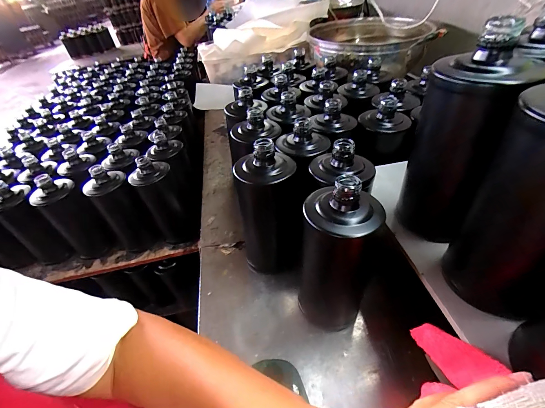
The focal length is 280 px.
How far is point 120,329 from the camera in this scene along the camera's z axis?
0.783 feet

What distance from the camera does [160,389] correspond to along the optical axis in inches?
8.57

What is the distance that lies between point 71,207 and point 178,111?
1.152 feet

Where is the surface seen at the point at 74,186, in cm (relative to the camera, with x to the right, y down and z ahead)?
(-39.1, -3.5, 54.4)

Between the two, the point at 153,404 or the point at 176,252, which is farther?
the point at 176,252

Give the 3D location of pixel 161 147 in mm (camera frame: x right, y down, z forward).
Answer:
(-233, -118, 582)

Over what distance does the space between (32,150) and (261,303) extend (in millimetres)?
744

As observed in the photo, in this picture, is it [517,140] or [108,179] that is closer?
[517,140]

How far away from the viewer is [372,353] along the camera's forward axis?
335mm

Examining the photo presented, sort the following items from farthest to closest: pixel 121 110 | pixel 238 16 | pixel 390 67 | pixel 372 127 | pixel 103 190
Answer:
pixel 238 16
pixel 121 110
pixel 390 67
pixel 103 190
pixel 372 127

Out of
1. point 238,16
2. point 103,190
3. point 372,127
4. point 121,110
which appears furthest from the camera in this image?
point 238,16

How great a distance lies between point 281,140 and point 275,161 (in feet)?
0.261

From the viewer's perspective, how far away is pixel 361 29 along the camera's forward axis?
35.50 inches

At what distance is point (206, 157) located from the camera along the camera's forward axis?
676 millimetres

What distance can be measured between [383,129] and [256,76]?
315 mm

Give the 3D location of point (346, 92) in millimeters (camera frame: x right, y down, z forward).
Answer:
(143, -215, 541)

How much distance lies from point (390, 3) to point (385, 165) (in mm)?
836

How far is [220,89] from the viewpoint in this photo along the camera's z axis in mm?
964

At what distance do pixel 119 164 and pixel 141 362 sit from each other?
0.466 metres

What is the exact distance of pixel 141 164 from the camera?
1.689 feet

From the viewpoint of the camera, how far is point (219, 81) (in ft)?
3.103

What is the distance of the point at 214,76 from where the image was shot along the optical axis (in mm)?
955

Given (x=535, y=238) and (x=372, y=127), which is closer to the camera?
(x=535, y=238)
